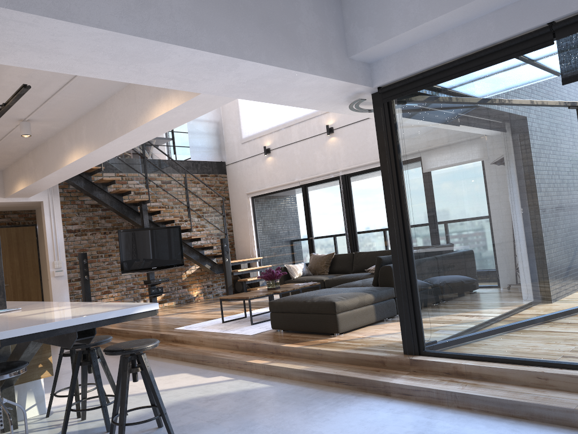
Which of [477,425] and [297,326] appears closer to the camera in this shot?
[477,425]

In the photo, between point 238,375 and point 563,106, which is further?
point 238,375

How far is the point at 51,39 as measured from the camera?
239 cm

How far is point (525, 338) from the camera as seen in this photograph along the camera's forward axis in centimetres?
324

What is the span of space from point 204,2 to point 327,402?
2.72 meters

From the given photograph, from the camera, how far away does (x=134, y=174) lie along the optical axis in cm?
868

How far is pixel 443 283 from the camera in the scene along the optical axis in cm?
364

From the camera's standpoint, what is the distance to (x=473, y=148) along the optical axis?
3.42m

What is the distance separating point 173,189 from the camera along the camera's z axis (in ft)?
30.1

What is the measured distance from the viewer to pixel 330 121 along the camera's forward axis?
8971 mm

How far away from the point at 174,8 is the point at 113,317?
1.67m

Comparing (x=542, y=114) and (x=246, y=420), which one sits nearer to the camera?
(x=542, y=114)

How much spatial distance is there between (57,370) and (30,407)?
371 mm

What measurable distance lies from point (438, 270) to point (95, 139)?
3.90 m

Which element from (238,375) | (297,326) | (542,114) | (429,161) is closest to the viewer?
(542,114)

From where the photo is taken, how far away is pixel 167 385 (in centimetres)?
459

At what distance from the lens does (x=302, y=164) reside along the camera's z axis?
31.3 feet

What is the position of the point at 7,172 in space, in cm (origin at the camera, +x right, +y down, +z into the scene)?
(-446, -82, 793)

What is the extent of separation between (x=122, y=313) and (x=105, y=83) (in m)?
2.86

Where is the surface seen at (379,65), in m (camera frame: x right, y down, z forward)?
(0.67, -1.19, 3.73)

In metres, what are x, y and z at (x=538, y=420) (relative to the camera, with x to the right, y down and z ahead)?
(1.40, 1.10, 2.82)

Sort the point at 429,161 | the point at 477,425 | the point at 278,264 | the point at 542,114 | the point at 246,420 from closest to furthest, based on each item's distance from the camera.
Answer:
the point at 477,425
the point at 542,114
the point at 246,420
the point at 429,161
the point at 278,264

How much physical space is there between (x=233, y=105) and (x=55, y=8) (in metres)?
8.91
